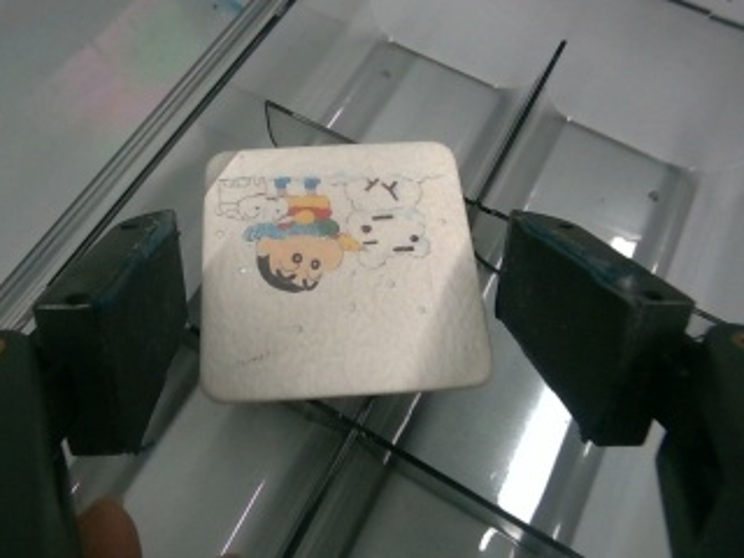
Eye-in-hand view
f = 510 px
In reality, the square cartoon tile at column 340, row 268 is 53 millimeters wide.
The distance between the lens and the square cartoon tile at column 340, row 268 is 99 millimeters.
